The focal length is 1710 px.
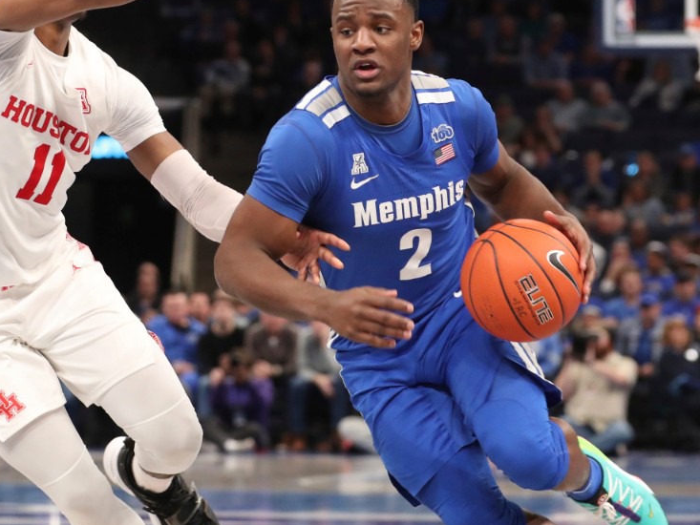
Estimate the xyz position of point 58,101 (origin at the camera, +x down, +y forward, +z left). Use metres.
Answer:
(-0.55, 5.77, 0.99)

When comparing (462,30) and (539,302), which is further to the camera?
(462,30)

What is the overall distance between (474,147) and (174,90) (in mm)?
18346

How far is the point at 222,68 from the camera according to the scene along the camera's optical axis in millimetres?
23189

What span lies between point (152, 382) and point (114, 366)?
5.6 inches

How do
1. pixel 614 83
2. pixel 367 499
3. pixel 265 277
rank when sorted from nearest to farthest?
pixel 265 277 < pixel 367 499 < pixel 614 83

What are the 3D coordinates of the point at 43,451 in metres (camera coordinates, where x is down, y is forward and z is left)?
(0.63, 5.69, 1.02)

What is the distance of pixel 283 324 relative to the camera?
1594 centimetres

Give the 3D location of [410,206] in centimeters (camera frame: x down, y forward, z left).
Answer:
(-18, 558, -20)

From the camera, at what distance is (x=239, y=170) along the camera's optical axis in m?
22.5

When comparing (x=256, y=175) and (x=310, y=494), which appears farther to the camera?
(x=310, y=494)

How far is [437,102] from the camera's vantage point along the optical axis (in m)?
5.80

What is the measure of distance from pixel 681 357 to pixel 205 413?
14.4ft

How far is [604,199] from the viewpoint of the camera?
18.6m

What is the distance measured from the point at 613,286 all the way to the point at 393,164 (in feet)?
35.8

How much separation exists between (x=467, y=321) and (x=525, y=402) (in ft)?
1.27

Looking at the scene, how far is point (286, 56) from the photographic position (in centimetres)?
2317

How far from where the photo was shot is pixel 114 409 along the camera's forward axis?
5.88 metres

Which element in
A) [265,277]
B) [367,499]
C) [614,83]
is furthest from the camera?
[614,83]

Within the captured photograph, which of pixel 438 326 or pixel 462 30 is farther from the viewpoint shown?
pixel 462 30

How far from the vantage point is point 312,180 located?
543cm

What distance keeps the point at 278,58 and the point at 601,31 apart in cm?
940

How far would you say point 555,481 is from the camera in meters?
5.38
